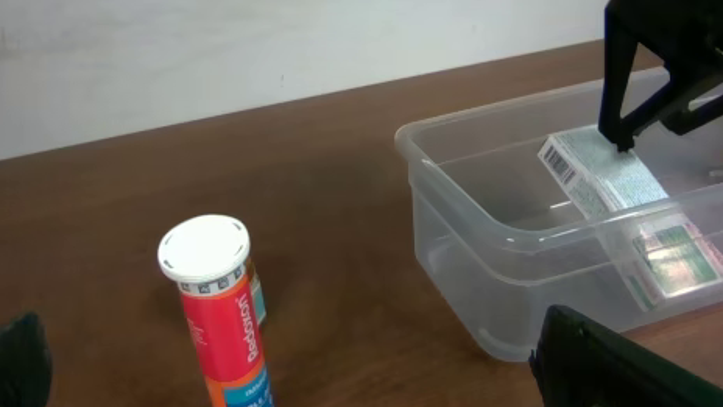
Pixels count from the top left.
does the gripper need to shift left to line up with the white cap Yep
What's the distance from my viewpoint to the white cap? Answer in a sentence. I'd say 182 mm.
